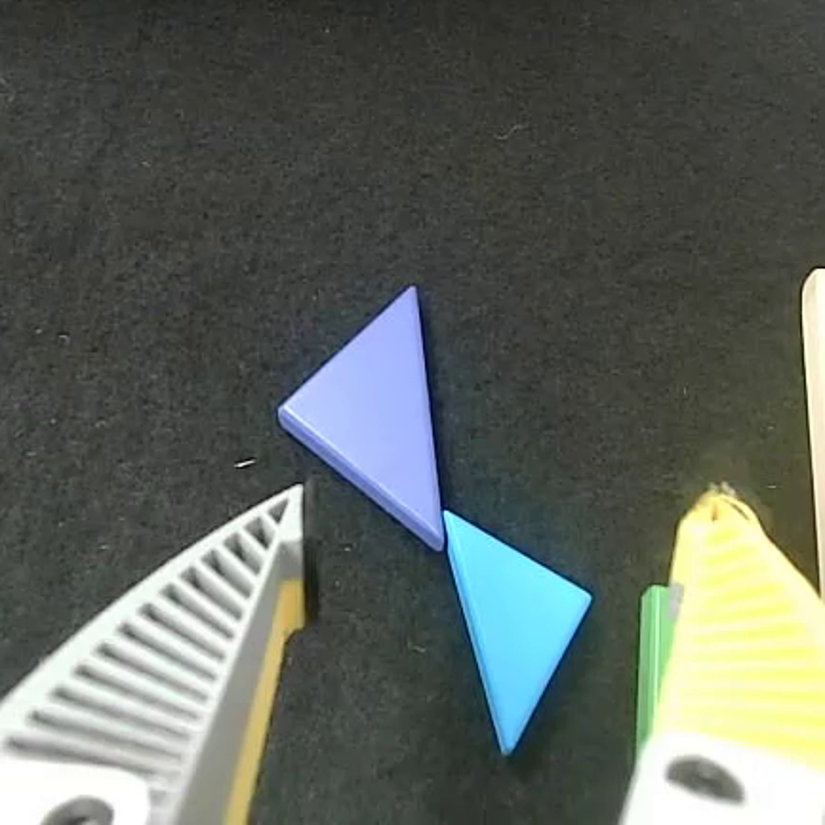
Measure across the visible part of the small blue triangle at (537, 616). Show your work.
Actual span ≈ 2.5 cm
Edges: (470, 635), (589, 602)
Span in pixels = sqrt((589 - 470)^2 + (635 - 602)^2) = 123 px
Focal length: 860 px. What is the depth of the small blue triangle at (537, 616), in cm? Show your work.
Depth = focal length * actual span / span in pixels = 860 * 2.5 / 123 = 17.5 cm
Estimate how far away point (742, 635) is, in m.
0.101
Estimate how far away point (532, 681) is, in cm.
16.6
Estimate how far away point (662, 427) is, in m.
0.200
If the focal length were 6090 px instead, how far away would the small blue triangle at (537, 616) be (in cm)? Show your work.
Depth = focal length * actual span / span in pixels = 6090 * 2.5 / 123 = 123.8 cm
